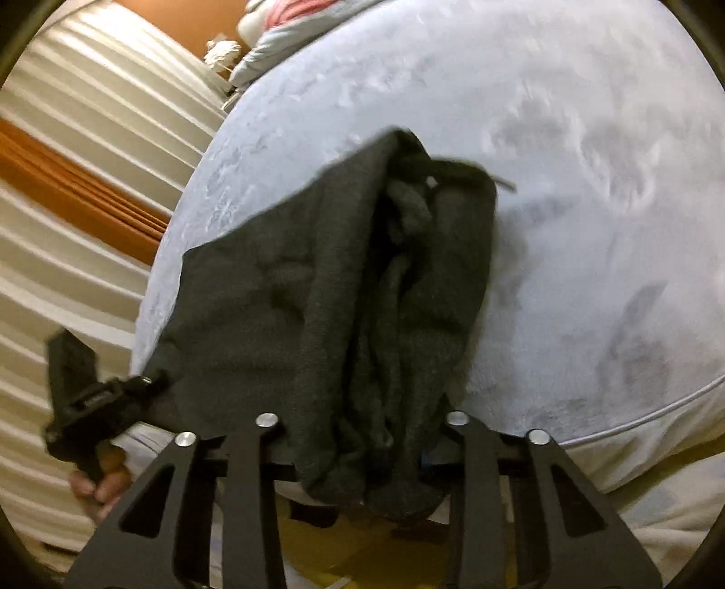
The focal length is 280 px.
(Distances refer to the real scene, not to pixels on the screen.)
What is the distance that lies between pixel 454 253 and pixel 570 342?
0.216ft

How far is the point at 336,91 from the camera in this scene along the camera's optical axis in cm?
32.4

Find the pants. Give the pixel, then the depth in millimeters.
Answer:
(344, 281), 106 millimeters

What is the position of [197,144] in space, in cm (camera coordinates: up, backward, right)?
(95.6, -136.7, -103.8)

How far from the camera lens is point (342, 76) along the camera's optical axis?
0.345m

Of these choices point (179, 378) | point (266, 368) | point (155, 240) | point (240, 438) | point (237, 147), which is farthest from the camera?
point (155, 240)

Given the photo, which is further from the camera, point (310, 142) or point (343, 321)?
point (310, 142)

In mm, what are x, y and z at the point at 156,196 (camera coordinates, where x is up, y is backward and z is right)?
(524, -1129, -1094)

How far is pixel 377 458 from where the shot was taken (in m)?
0.084

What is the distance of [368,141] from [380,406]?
0.222m

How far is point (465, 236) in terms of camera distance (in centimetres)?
11.3

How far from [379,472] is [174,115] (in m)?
2.031

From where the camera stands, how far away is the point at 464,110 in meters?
0.174

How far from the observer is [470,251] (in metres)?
0.113

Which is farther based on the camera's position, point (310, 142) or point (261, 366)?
point (310, 142)

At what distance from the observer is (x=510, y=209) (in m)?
0.132

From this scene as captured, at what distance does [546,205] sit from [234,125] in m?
0.851

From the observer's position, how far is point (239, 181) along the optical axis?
1.258 ft
